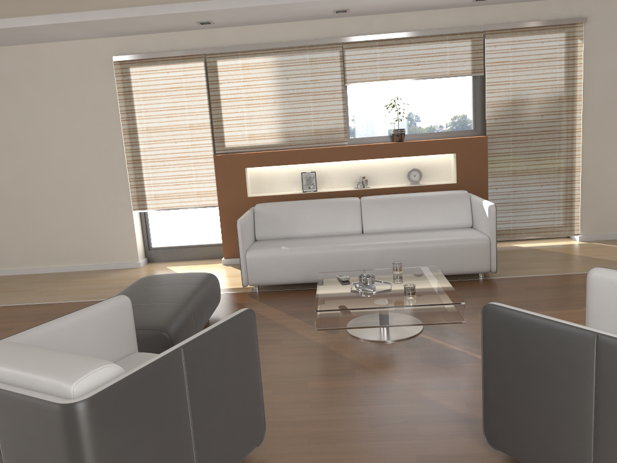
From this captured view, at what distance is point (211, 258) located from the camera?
6265mm

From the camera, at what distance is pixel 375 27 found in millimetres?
5521

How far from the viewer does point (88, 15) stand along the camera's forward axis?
4.86m

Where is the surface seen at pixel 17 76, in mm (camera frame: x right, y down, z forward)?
(-3154, -1673, 5784)

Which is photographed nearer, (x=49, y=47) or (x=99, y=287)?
(x=99, y=287)

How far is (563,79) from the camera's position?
5509mm

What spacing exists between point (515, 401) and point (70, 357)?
1594 millimetres

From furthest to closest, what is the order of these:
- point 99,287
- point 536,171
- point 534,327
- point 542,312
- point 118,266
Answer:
point 118,266, point 536,171, point 99,287, point 542,312, point 534,327

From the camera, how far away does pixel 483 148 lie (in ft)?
18.3

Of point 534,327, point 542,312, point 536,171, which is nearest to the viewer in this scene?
point 534,327

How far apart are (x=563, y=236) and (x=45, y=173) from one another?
5.85m

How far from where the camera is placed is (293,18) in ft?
17.7

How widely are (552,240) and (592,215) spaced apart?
0.48m

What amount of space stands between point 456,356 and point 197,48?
165 inches

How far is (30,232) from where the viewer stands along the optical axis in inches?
240

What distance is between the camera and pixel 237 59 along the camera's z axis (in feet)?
18.5

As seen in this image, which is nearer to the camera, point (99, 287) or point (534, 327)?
point (534, 327)

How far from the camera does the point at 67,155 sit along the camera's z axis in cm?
591

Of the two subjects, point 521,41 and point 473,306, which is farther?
point 521,41

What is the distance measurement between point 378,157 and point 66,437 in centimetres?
460

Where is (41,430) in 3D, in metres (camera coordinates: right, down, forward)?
(-0.77, 0.58, 1.54)

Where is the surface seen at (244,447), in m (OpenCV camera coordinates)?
(-0.26, 0.89, 2.20)

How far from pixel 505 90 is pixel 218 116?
3.03 meters
